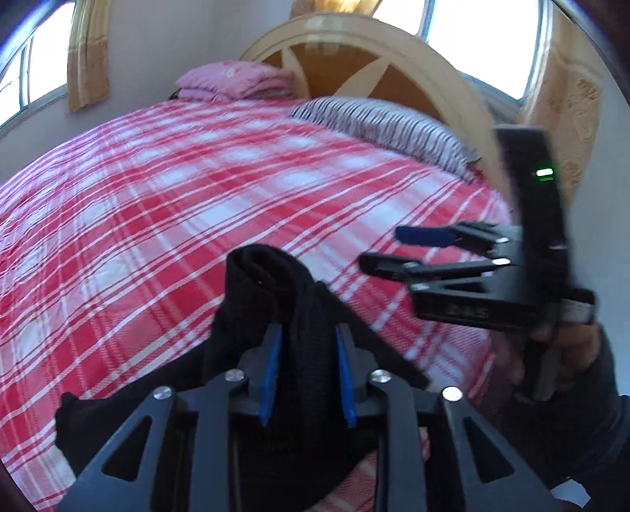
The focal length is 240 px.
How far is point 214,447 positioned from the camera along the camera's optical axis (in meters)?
0.04

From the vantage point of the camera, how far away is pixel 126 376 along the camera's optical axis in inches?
6.05

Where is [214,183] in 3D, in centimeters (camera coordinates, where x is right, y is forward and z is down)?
(-15.7, 36.8, -14.3)

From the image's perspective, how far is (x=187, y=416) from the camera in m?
0.06

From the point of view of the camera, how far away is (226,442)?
0.154ft

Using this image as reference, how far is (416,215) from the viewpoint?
33.0cm

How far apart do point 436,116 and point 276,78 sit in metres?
0.77

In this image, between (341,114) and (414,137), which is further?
(341,114)

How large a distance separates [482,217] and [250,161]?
1.486 feet

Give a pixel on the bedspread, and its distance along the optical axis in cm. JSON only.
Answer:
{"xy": [158, 197], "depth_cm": 32.5}

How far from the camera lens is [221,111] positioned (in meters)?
0.72

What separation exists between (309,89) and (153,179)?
104.5 cm

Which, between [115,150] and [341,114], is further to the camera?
[341,114]

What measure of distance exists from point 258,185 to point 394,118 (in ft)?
1.69

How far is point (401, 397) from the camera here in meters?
0.06

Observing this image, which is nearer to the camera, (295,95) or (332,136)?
(332,136)

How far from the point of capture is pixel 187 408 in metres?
0.06

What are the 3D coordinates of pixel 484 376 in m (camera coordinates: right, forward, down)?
(0.191, 0.190, 0.117)
